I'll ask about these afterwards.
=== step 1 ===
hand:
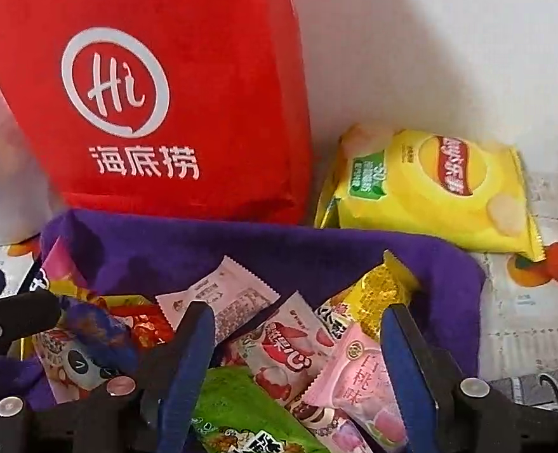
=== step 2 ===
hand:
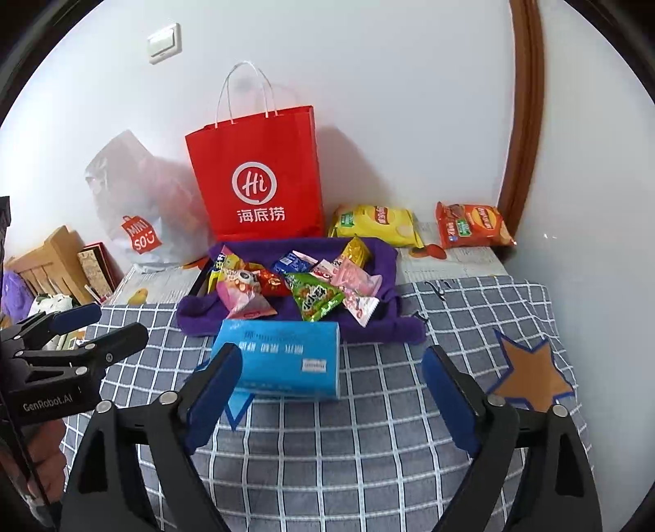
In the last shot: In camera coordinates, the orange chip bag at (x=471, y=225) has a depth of 0.490 m.
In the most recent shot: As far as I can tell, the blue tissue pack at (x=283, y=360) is 0.263 m from the camera.
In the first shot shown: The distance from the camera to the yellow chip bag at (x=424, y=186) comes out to 0.286 m.
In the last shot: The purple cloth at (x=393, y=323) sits 0.319 m from the camera.
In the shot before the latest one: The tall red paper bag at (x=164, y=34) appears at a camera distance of 0.190 m.
